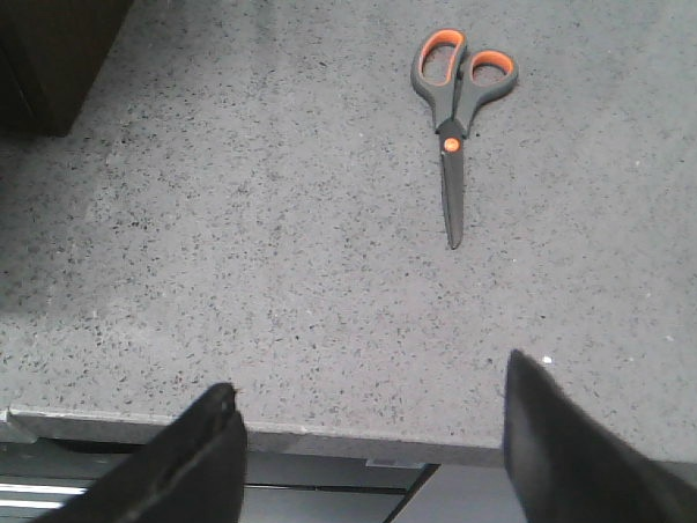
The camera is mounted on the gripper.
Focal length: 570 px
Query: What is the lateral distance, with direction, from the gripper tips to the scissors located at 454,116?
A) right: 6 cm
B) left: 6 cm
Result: A
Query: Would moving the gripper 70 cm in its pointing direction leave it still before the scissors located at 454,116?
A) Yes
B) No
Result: B
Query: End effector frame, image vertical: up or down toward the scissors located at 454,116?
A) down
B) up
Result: B
